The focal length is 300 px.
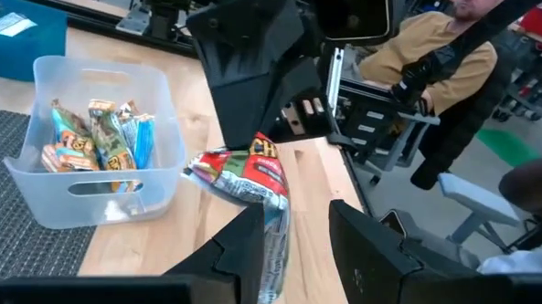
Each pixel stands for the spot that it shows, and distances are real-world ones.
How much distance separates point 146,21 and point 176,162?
47.4cm

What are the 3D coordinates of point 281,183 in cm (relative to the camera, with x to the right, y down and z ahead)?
(0.4, 1.3, 12.4)

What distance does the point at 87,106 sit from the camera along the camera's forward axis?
0.369 metres

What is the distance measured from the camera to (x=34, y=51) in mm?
394

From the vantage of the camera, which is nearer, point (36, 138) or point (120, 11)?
point (36, 138)

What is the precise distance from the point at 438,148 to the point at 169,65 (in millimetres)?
1363

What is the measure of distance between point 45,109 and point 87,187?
0.454 ft

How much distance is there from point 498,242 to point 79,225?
95.10 inches

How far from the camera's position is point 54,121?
1.049ft

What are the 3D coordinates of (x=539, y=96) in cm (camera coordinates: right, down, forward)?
(329.0, -68.2, 364.4)

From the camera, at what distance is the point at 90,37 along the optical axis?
22.03 inches

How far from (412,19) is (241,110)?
66.86 inches

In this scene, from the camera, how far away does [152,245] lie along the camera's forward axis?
29.0 centimetres

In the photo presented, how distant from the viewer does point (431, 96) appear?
46.49 inches

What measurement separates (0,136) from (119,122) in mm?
129

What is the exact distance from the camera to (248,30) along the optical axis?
0.494ft

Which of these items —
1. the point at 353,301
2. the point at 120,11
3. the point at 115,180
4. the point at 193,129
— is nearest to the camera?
the point at 353,301

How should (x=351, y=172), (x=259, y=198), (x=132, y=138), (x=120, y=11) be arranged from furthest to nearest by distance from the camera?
(x=120, y=11) → (x=351, y=172) → (x=132, y=138) → (x=259, y=198)

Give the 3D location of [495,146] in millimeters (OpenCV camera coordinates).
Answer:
(2429, -58, 3198)

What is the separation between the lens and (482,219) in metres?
0.890

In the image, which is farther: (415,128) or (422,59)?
(415,128)

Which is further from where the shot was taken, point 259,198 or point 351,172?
point 351,172

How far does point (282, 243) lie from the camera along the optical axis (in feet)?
0.407
